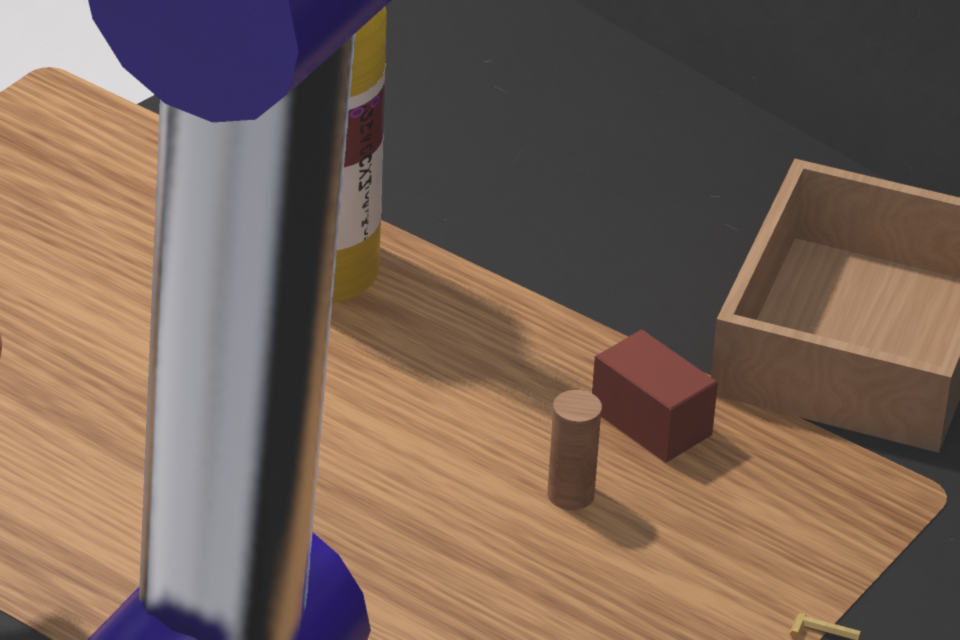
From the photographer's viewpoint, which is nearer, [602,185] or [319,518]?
[319,518]

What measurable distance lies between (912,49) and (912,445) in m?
0.38

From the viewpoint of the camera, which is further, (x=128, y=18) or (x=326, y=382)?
(x=326, y=382)

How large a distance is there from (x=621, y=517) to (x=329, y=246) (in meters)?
0.49

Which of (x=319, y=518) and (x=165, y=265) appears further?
(x=319, y=518)

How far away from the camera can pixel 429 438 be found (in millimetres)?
2049

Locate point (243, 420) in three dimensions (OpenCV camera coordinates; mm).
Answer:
(-106, 45, 1594)

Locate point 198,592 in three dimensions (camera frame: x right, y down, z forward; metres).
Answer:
(-0.132, 0.128, 1.667)

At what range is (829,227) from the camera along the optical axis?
2191 mm

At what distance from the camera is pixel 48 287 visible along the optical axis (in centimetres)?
214.3

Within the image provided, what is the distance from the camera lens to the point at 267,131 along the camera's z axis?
148.6 centimetres

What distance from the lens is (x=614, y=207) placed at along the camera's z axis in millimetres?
2229

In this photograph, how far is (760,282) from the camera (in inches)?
83.53

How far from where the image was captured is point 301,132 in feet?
4.90

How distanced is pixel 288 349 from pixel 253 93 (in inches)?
6.72

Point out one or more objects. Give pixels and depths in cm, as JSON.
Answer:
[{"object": "bin", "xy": [849, 308], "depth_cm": 215.3}, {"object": "hex key", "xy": [822, 627], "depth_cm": 193.4}]

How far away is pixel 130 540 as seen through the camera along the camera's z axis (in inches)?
77.64

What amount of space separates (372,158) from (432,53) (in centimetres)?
27.3
